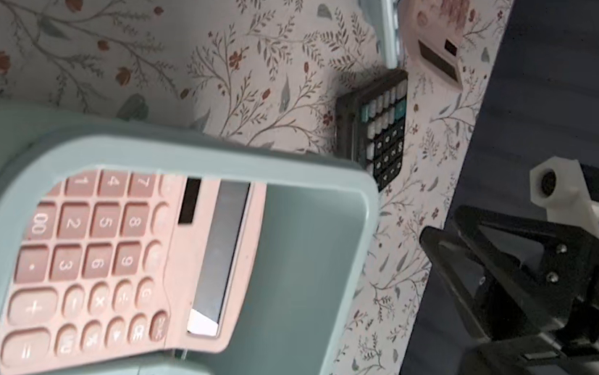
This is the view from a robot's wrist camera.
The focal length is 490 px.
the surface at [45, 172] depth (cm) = 13.7
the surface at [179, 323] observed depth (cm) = 30.7
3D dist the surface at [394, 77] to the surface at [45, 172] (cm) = 42.6
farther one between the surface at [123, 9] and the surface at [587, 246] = surface at [587, 246]
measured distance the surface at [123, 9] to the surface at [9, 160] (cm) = 17.7
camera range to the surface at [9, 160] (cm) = 13.4
